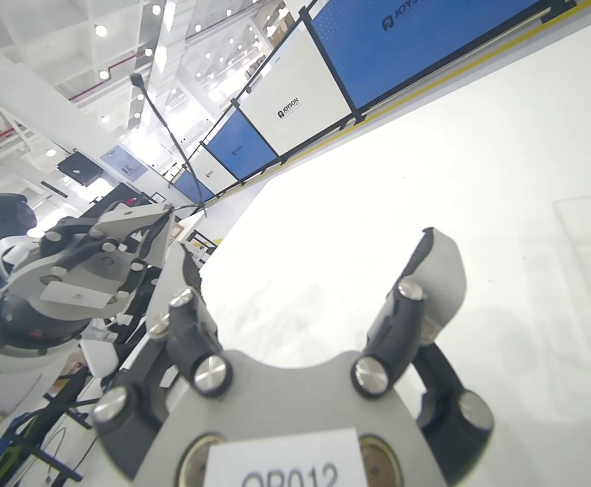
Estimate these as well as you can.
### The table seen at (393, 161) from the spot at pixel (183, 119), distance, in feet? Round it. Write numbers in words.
twenty-three feet

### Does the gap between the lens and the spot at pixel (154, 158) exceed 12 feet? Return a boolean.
true

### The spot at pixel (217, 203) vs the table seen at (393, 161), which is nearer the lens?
the table seen at (393, 161)

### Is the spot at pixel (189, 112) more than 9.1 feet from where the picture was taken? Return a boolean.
true

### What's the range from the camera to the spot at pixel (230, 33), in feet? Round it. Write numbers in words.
nineteen feet

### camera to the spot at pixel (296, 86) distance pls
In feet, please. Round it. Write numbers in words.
eight feet

